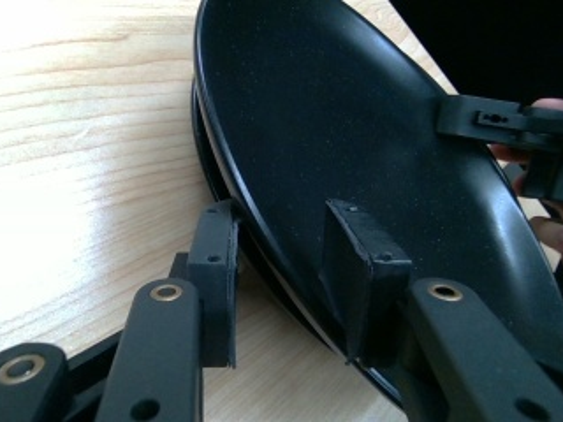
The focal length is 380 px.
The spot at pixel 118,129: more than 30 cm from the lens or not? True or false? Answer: false
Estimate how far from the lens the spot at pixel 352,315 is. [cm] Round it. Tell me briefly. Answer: Seen from the camera, the spot at pixel 352,315 lies at a depth of 9 cm.
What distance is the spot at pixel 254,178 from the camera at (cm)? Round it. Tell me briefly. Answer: Measured from the camera, the spot at pixel 254,178 is 14 cm away.
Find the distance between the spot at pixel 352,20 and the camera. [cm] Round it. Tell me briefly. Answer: The spot at pixel 352,20 has a depth from the camera of 23 cm.
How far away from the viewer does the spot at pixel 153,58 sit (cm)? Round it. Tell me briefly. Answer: The spot at pixel 153,58 appears at a camera distance of 18 cm.
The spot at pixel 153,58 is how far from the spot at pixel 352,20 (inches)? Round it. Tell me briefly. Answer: The distance from the spot at pixel 352,20 to the spot at pixel 153,58 is 5 in.
